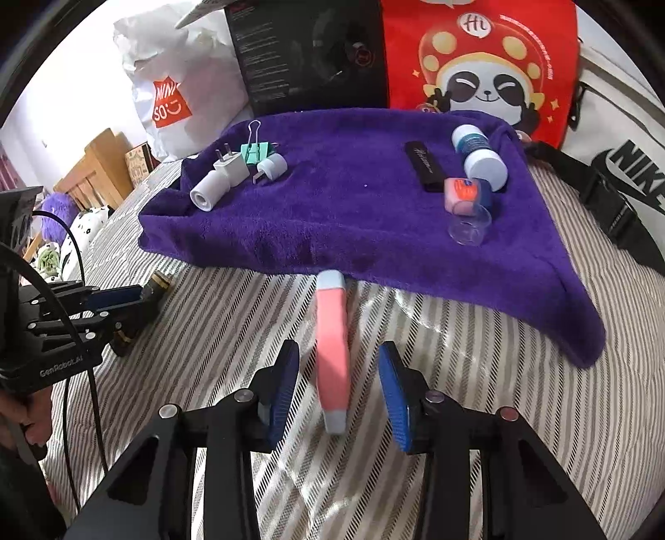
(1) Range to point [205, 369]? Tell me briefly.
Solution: The camera is 0.133 metres from point [205, 369].
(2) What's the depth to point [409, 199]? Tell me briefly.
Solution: Around 0.185 metres.
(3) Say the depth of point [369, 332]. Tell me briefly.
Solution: I'd estimate 0.134 metres.
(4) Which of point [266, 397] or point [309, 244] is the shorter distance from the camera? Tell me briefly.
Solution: Point [266, 397] is the nearer one.
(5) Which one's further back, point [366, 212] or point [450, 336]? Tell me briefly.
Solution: Point [366, 212] is further.
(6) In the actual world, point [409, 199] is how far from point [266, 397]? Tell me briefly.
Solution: They're about 0.169 metres apart.
